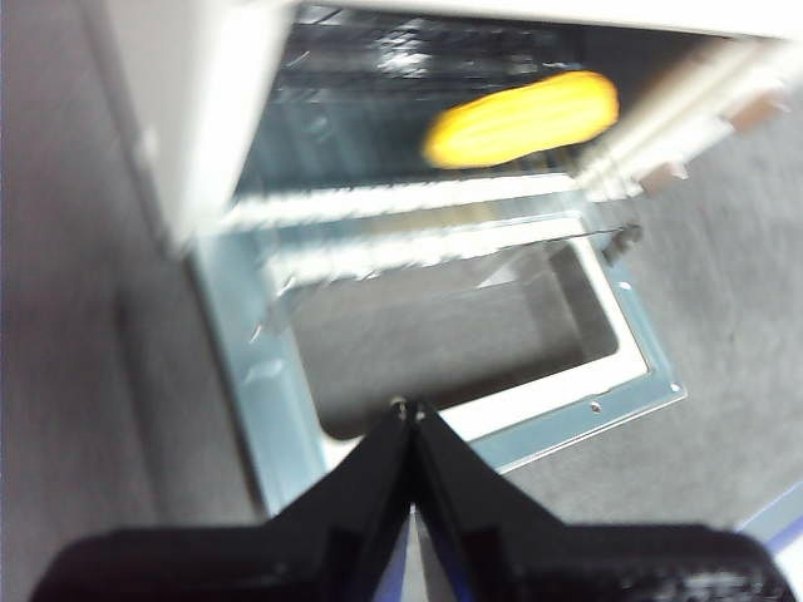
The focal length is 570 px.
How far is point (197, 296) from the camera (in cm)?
31.3
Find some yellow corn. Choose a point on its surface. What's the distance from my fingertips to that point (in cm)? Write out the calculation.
Where the fingertips would meet: pixel (415, 438), depth ≈ 12.3 cm
Yellow corn: pixel (570, 107), depth ≈ 30.5 cm
Ahead = object depth - fingertip depth = 30.5 - 12.3 = 18.2 cm
Right of the fingertips ≈ 8.4 cm
Down from the fingertips ≈ -13.4 cm
Total distance = √(ahead² + right² + down²) = √(18.2² + 8.4² + (-13.4)²) = 24.1 cm
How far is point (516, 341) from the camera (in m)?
0.40
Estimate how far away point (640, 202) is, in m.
0.51
